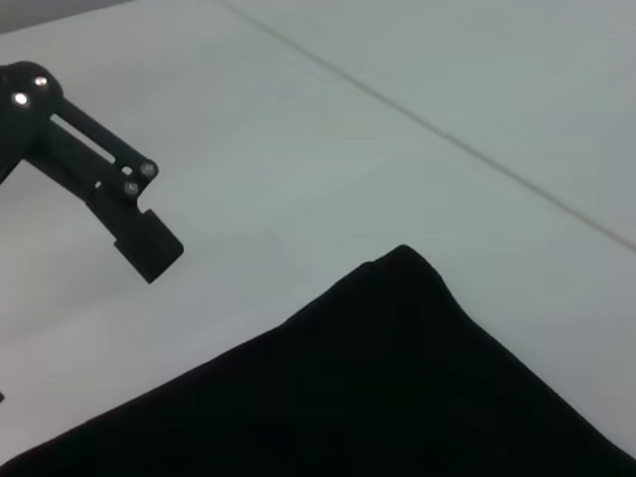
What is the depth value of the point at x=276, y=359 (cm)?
Roughly 40.8 cm
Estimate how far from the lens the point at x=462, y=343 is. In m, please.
Roughly 0.410 m
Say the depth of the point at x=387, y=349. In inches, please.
Roughly 16.1 in
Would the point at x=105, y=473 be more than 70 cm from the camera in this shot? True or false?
False
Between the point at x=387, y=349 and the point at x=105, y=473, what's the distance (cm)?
Roughly 12.7 cm
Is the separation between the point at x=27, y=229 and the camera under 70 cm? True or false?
True
